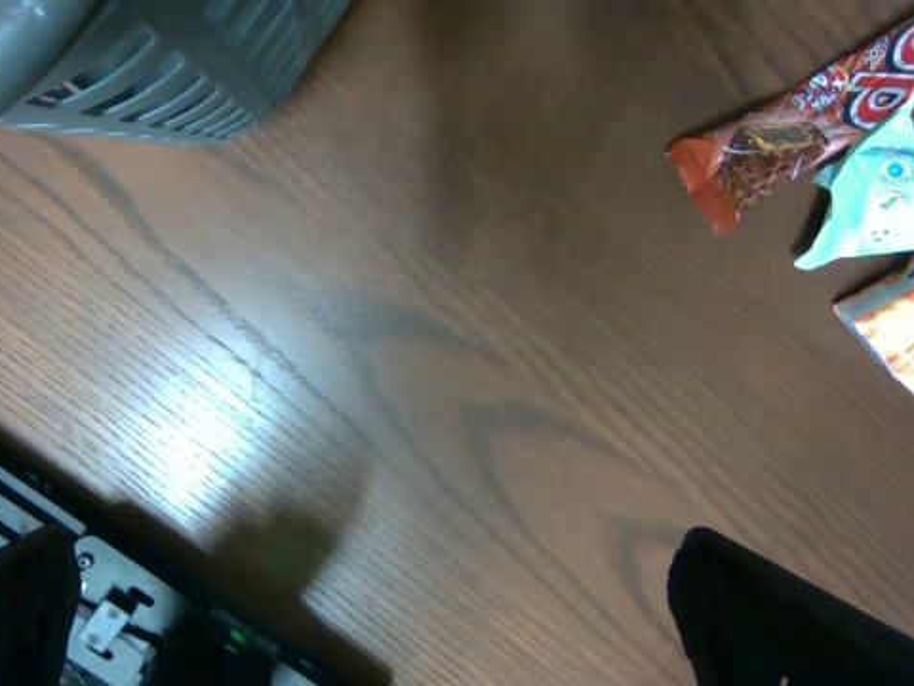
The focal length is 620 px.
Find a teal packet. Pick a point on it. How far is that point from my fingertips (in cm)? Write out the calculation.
Where the fingertips would meet: pixel (366, 563), depth ≈ 9.5 cm
Teal packet: pixel (903, 210), depth ≈ 28.3 cm
Forward = object depth − fingertip depth = 28.3 − 9.5 = 18.8 cm
Right of the fingertips ≈ 24.7 cm
Down from the fingertips ≈ -9.6 cm
Total distance = √(forward² + right² + down²) = √(18.8² + 24.7² + (-9.6)²) = 32.5 cm
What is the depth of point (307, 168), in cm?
32.0
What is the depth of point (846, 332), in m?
0.33
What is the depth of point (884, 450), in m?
0.34
